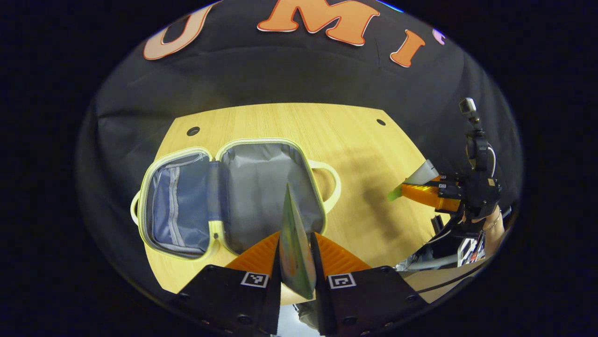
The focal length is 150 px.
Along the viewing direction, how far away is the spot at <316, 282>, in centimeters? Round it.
6 cm
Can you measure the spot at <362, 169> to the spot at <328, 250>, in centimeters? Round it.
42 cm
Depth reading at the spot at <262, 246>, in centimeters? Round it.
10 cm
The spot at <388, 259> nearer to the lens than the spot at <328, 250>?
no
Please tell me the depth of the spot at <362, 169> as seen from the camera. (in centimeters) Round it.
47 cm
